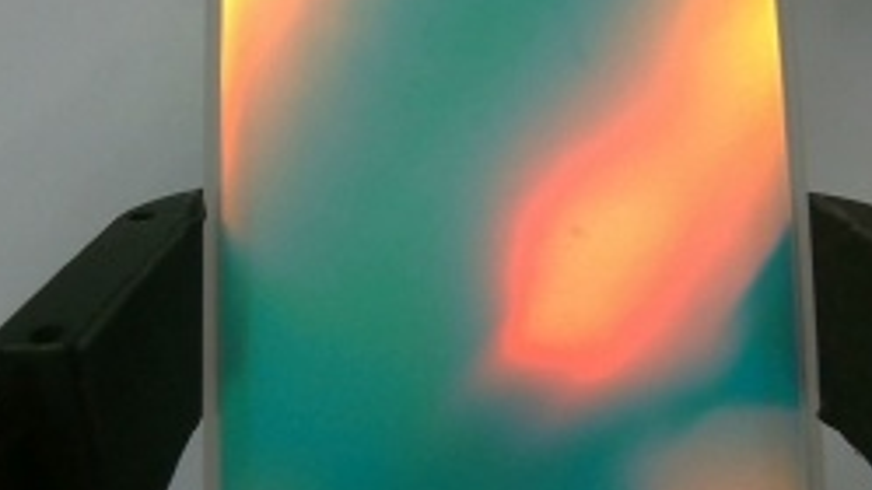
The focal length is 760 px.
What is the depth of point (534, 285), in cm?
7.9
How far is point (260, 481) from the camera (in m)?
0.076
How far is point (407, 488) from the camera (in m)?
0.077
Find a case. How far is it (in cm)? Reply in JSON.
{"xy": [506, 197], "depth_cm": 8.0}
